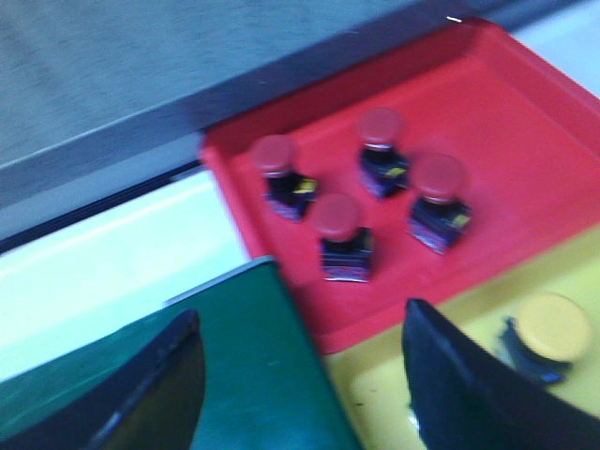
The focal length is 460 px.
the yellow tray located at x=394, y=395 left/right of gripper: right
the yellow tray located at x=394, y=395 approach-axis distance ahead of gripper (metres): 0.157
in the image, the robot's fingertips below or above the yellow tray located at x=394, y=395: above
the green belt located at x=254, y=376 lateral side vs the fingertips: left
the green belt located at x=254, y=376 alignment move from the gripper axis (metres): 0.029 to the left / 0.114 down
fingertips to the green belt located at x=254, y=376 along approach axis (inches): 4.9
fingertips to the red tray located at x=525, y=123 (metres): 0.391
